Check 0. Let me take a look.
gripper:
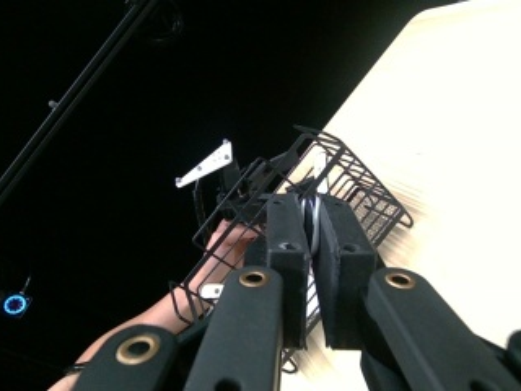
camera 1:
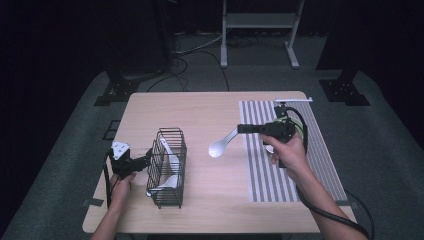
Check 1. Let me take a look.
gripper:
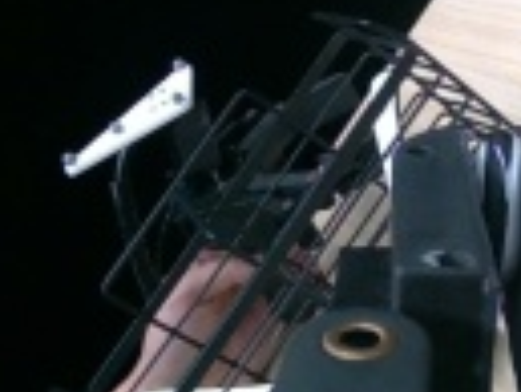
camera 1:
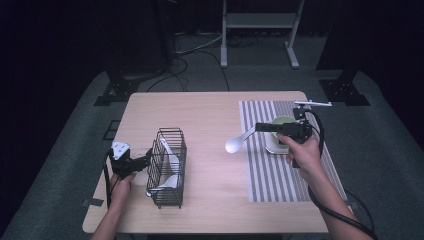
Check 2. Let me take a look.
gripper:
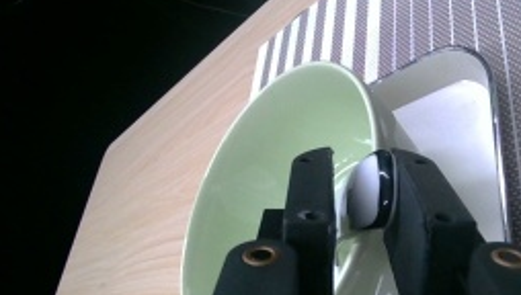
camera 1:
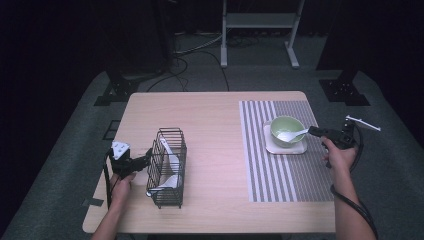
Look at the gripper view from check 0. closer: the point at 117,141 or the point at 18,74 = the point at 18,74
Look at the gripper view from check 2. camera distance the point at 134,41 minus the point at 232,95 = 112 cm
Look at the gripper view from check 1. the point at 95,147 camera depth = 47 cm
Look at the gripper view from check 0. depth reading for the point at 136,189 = 113 cm
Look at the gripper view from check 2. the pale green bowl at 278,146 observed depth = 22 cm
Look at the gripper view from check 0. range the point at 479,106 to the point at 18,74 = 99 cm
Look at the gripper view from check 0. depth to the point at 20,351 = 113 cm
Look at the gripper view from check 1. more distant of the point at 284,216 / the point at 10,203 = the point at 10,203
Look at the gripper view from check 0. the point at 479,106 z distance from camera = 38 cm
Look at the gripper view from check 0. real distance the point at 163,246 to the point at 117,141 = 41 cm
